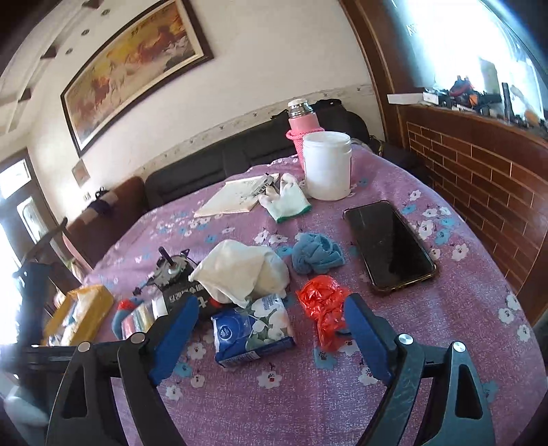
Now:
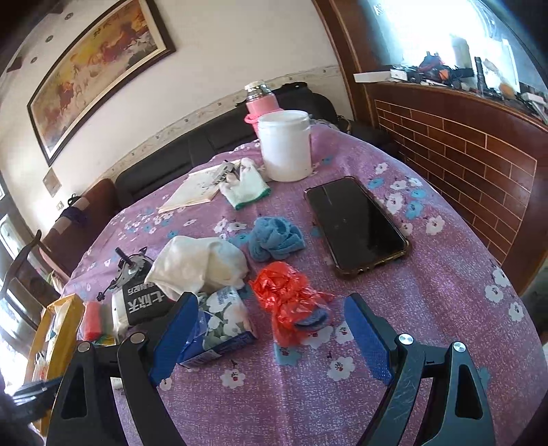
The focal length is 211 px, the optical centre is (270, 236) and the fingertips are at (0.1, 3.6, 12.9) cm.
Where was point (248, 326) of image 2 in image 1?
[291, 332]
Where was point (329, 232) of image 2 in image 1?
[367, 252]
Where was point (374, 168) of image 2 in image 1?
[408, 195]
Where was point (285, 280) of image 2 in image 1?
[330, 292]
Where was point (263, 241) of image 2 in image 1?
[308, 256]
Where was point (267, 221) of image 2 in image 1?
[313, 237]
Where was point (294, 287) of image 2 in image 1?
[338, 298]
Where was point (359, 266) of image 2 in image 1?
[392, 285]
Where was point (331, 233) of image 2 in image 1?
[368, 253]
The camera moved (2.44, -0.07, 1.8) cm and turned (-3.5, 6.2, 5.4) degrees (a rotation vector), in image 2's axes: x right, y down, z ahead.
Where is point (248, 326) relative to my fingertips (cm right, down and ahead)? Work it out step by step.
Match in image 1: (291, 332)
Lens distortion: too large to triangulate
Depth by eye ≈ 15.7 cm
Right of the camera ≈ -1.7 cm
Down from the camera ≈ 7.1 cm
Offset = (right, down, depth) - fingertips = (-1.7, 7.1, 15.7) - (0.1, 3.6, 12.9) = (-1.8, 3.5, 2.8) cm
Between the fingers? no
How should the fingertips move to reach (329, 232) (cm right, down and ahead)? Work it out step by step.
Match in image 1: (367, 252)
Lens distortion: too large to triangulate
Depth by eye ≈ 21.9 cm
Right of the camera ≈ 6.3 cm
Down from the camera ≈ -0.4 cm
Offset = (right, down, depth) - fingertips = (6.3, -0.4, 21.9) - (0.1, 3.6, 12.9) = (6.2, -4.0, 9.0) cm
Between the fingers? no
